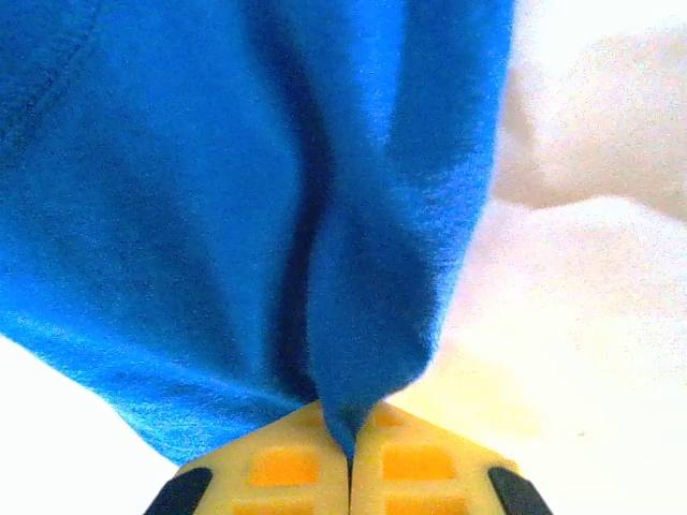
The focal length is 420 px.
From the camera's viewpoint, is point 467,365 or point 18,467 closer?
point 467,365

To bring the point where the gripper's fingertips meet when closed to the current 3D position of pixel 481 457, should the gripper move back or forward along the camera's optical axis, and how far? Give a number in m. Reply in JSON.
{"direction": "back", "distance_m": 0.027}

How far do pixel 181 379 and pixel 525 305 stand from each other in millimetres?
84

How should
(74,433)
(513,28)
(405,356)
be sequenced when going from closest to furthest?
(513,28), (405,356), (74,433)

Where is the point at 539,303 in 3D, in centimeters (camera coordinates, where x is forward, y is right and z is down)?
(7.1, 3.3, 0.7)

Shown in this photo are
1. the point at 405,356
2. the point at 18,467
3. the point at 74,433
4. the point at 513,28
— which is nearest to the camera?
the point at 513,28

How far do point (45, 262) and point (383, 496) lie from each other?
0.093 metres

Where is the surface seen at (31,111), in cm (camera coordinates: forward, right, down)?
(8.6, -6.5, -3.1)

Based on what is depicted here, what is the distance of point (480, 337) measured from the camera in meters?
0.077

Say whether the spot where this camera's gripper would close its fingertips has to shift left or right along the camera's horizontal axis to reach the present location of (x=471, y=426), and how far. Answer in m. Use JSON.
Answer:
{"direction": "right", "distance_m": 0.025}

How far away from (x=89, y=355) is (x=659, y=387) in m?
0.126

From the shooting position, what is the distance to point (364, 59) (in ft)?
0.215

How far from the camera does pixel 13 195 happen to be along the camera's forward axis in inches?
3.73

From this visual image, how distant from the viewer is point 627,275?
2.55 inches

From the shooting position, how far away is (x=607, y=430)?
0.074 metres

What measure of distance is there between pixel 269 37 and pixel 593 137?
5.3 cm

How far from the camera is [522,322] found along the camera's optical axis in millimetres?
73

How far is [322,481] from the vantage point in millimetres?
61

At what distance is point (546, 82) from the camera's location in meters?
0.061

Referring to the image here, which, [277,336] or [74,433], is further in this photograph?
[74,433]

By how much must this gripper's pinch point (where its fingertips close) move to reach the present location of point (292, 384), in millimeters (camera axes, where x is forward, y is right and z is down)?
(4, -13, -7)

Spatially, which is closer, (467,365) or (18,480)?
(467,365)

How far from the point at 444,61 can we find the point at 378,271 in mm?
37

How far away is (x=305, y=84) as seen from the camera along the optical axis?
7.1 cm

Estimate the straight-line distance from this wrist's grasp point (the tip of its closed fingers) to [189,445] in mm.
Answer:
50

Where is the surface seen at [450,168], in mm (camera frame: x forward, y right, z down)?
(68, 17, -15)
